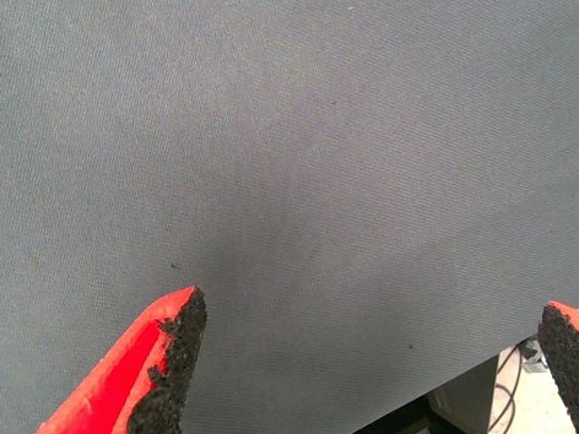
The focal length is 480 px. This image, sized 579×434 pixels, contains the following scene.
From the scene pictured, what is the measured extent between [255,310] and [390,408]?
70 millimetres

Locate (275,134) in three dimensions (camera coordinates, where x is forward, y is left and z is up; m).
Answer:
(0.163, 0.005, 0.028)

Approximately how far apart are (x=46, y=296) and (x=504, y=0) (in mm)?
193

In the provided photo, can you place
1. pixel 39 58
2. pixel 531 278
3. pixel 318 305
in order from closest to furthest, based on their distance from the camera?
pixel 39 58, pixel 318 305, pixel 531 278

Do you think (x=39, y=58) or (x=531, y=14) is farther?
(x=531, y=14)

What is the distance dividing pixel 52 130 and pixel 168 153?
34mm

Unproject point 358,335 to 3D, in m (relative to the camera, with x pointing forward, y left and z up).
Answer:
(0.180, -0.026, -0.045)

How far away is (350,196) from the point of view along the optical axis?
172mm

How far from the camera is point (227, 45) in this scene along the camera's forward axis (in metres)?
0.15

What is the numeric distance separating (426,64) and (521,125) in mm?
50

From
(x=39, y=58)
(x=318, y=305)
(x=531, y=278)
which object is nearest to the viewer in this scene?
(x=39, y=58)

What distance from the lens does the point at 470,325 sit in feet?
0.63

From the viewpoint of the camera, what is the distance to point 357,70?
16.6cm

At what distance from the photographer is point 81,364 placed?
15.8 centimetres

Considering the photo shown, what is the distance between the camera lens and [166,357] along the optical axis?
81mm

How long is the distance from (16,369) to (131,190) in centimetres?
6.5

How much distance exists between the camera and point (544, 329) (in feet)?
0.30

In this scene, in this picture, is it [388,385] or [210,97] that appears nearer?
[210,97]

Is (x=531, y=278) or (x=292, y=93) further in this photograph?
(x=531, y=278)

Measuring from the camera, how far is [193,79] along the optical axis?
6.07 inches

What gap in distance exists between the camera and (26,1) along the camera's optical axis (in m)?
0.14

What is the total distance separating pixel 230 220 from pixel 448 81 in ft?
0.32

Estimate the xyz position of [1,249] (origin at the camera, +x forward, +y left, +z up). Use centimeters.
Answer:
(14.8, 8.5, -1.0)
